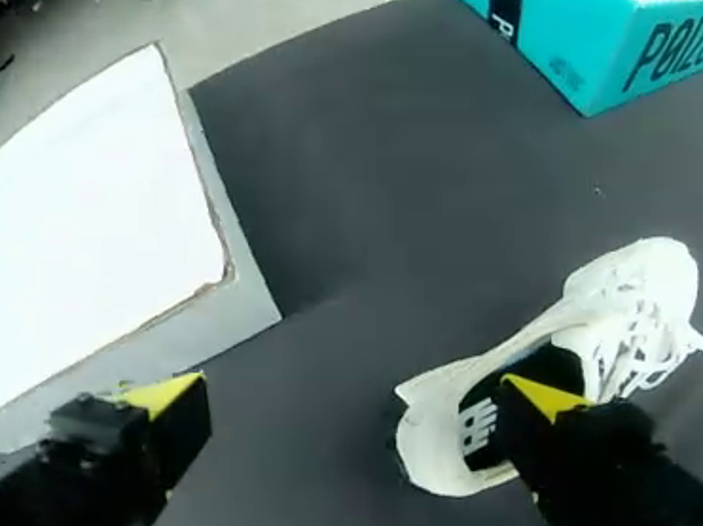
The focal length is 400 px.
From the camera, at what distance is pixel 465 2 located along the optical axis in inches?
17.30

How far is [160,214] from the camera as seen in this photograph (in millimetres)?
249

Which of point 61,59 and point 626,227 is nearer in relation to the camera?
point 626,227

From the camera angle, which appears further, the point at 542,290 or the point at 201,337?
the point at 542,290

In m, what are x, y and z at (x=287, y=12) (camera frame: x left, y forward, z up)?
(0.308, 1.621, 1.197)

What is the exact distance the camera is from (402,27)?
430mm

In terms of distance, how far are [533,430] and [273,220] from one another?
11.81 inches

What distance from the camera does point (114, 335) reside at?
0.221 meters

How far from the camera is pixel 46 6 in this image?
2.265m

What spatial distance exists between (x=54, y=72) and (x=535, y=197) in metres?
2.737

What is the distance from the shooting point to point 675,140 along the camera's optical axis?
34.1 cm

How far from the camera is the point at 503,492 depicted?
0.253m

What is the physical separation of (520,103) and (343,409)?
0.347 metres

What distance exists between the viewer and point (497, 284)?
1.021 ft

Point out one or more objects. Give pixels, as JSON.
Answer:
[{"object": "sneaker", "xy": [576, 347]}]

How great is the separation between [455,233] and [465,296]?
0.055m

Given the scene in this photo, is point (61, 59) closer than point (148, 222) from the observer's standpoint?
No

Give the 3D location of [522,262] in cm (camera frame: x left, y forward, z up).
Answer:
(-14.4, 31.5, 0.0)
